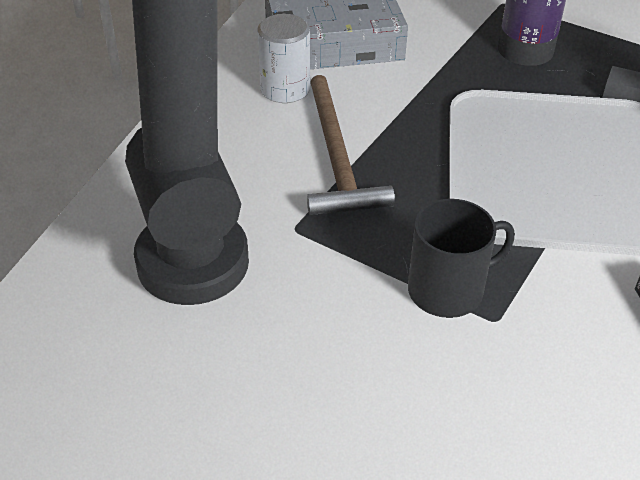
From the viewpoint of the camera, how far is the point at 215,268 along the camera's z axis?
3.376 feet

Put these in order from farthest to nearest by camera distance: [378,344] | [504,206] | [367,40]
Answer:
[367,40]
[504,206]
[378,344]

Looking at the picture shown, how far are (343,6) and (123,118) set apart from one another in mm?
1239

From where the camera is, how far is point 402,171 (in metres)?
1.20

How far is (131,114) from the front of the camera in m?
2.48

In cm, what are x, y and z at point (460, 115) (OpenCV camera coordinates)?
(20.4, -18.0, 128.5)

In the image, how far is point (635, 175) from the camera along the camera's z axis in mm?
1195

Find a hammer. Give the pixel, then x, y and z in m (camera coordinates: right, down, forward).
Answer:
(341, 165), at (0.028, -0.098, 1.171)

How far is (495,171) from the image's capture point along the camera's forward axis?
119.9 centimetres

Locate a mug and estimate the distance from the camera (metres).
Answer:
[453, 273], 0.969 metres

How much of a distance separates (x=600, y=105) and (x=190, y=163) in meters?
0.68

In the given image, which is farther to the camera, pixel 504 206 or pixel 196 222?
pixel 504 206

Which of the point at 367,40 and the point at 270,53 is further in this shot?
the point at 367,40

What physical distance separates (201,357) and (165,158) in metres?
0.23

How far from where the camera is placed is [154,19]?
0.80m

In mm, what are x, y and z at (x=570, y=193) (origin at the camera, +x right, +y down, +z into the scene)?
(330, -61, 1169)

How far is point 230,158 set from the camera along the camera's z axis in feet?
4.00

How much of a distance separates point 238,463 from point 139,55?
41.3cm

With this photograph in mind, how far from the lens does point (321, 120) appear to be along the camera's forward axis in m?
1.25
